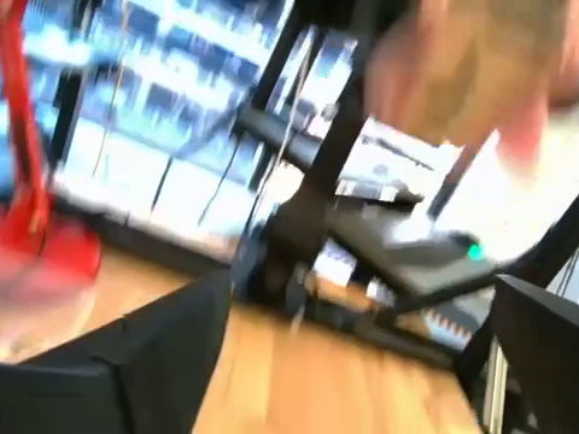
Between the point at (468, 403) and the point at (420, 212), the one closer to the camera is the point at (468, 403).
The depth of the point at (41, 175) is forty-four centimetres.
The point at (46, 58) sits one hundred fifty-one centimetres from the camera.
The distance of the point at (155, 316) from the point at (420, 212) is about one hundred twenty-four centimetres.
